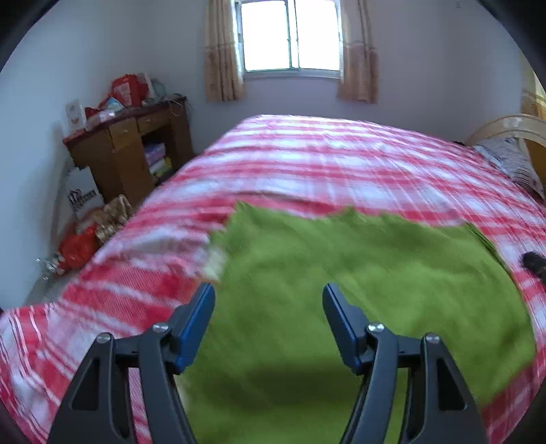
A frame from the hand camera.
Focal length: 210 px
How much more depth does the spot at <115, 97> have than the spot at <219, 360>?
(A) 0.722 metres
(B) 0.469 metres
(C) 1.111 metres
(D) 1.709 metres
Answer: (C)
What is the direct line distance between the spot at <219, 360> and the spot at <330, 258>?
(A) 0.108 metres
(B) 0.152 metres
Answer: (B)
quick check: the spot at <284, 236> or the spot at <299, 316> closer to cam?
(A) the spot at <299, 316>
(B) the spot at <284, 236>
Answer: (A)
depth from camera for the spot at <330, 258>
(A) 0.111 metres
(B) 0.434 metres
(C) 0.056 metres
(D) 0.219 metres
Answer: (D)
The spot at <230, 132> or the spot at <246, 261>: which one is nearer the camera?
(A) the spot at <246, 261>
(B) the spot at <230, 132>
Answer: (A)
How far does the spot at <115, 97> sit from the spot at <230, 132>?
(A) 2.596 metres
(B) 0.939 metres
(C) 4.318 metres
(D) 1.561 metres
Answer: (D)
